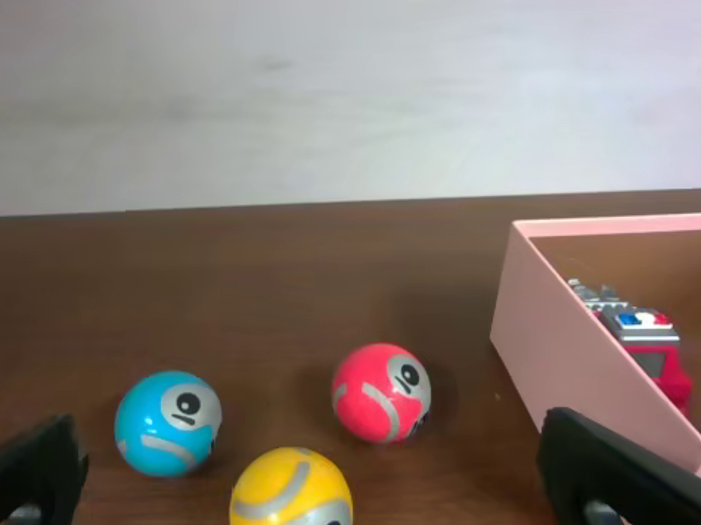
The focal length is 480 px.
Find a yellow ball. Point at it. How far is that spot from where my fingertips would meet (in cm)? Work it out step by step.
Where the fingertips would meet: at (311, 436), depth: about 9.5 cm
Yellow ball: at (289, 493), depth: about 20.9 cm
Forward = object depth - fingertip depth = 20.9 - 9.5 = 11.4 cm
Right of the fingertips: about -1.0 cm
Down from the fingertips: about 6.6 cm
Total distance = sqrt(forward^2 + right^2 + down^2) = sqrt(11.4^2 + (-1.0)^2 + 6.6^2) = 13.2 cm
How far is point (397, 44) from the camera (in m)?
0.530
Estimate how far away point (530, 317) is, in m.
0.307
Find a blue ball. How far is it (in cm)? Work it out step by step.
Position in the image: (168, 421)
Edge pixels: (168, 372), (168, 477)
Size in the image = 477 - 372 = 105 px
Actual size: about 5.6 cm
Distance = focal length * actual size / size in the image = 480 * 5.6 / 105 = 25.6 cm
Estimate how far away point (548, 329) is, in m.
0.283
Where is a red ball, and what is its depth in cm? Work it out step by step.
Position in the image: (381, 390)
Edge pixels: (332, 393), (430, 393)
Size in the image = 430 - 332 = 98 px
Actual size: about 5.6 cm
Distance = focal length * actual size / size in the image = 480 * 5.6 / 98 = 27.4 cm
